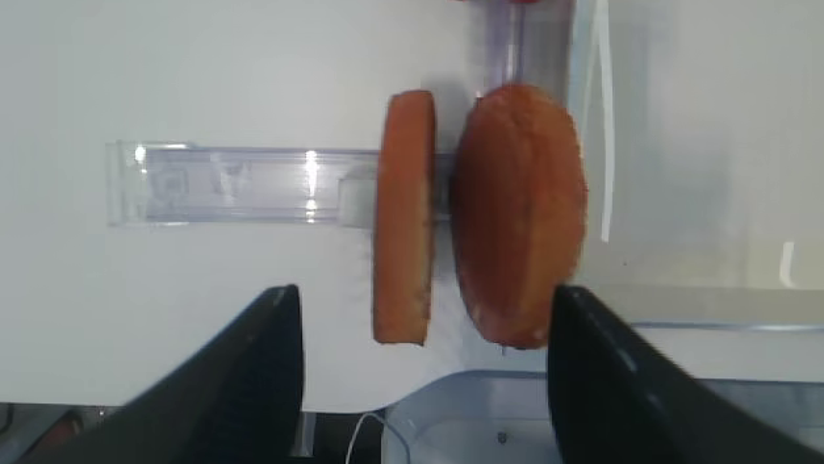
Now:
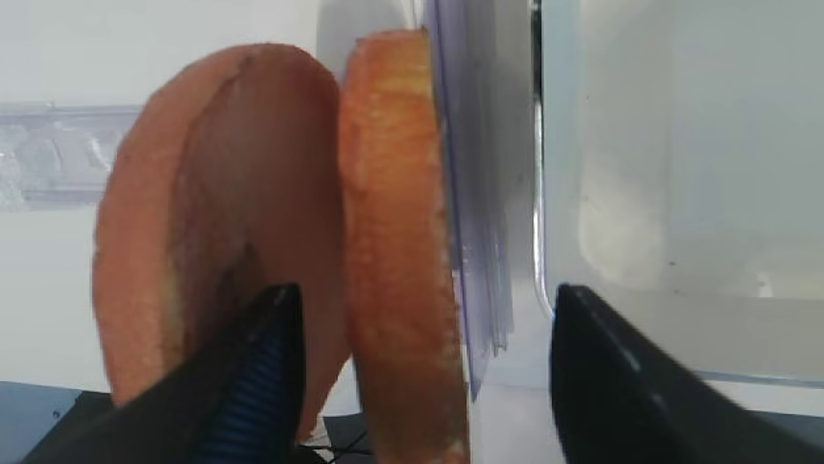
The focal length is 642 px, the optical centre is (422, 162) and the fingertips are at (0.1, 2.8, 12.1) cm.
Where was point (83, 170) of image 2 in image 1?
[204, 195]
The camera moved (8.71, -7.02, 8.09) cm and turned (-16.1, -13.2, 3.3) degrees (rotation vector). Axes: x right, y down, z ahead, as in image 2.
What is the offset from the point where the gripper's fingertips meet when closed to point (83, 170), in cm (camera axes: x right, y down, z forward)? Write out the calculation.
Same point in image 1: (204, 195)
Lens distortion: small
Without the rotation = (204, 195) rotated by (16.1, 13.2, -3.3) degrees = (354, 22)
Parallax in x = 354 − 83 = 271 px
Pixels from centre = 354 − 422 = -68 px
Depth = (focal length × move right − pixels from centre × move ahead) ÷ parallax = (642 × 8.71 − (-68) × 8.09) ÷ 271 = (5591.82 − (-550.12)) ÷ 271 = 6141.94 ÷ 271 = 22.7 cm
Right of the camera ≈ -11.8 cm
Down from the camera ≈ 0.3 cm
From the fingertips = (right, down, depth) − fingertips = (-11.8, 0.3, 22.7) − (0.1, 2.8, 12.1) = (-11.9, -2.5, 10.6) cm
Between the fingers? no
